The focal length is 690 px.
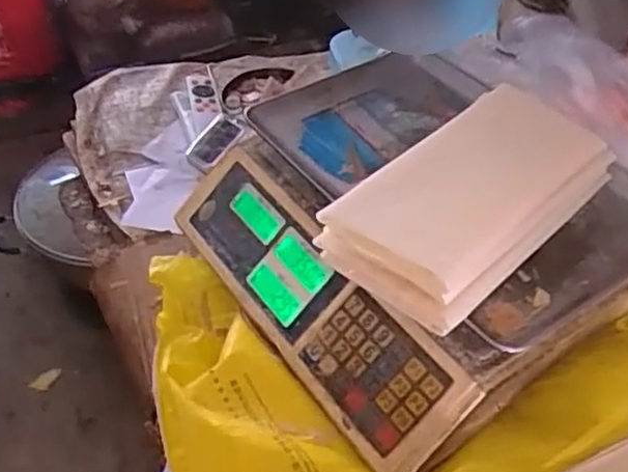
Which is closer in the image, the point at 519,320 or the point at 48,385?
the point at 519,320

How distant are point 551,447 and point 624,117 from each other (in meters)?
0.410

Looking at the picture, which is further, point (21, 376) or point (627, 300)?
point (21, 376)

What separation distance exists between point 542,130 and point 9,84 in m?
1.384

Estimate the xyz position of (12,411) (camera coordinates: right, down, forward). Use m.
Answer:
(-0.484, 0.282, 1.105)

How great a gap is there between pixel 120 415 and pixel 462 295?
0.783 meters

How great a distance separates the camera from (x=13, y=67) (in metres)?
1.583

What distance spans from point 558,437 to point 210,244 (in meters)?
0.330

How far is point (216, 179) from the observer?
0.661 metres

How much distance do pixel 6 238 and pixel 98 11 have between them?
72.0 centimetres

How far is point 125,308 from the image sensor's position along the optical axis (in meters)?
0.687

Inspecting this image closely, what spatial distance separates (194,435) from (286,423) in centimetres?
7.2

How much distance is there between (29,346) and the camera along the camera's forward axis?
47.31 inches

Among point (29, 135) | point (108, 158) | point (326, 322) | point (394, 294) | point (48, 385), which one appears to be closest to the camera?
point (394, 294)

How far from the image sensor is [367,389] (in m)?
0.525

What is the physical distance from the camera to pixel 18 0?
1.516 m

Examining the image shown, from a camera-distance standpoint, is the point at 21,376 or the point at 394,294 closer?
the point at 394,294

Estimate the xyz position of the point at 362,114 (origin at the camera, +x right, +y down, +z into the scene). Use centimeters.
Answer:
(4.6, -11.7, 66.9)

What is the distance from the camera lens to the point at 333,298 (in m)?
0.557

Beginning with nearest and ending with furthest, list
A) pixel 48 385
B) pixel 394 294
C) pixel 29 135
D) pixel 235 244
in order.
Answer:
pixel 394 294, pixel 235 244, pixel 48 385, pixel 29 135

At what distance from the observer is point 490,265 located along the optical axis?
0.486 m

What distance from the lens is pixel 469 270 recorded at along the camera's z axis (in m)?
0.473

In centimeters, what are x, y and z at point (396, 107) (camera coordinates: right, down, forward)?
(8.0, -12.6, 68.1)
